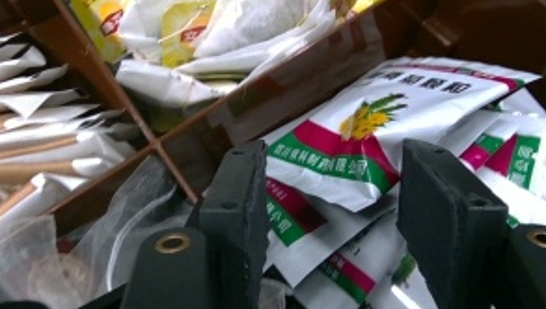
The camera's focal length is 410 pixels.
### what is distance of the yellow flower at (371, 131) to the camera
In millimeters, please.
Its depth is about 100 millimeters.

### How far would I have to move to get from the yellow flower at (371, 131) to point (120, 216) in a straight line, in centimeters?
Roughly 7 centimeters in a straight line.

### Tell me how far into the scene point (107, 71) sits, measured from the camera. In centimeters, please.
13 centimeters from the camera.

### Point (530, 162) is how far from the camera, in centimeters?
I'd estimate 12 centimeters.

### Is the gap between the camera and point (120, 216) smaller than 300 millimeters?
yes

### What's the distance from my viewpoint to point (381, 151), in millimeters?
That's 97 millimeters.

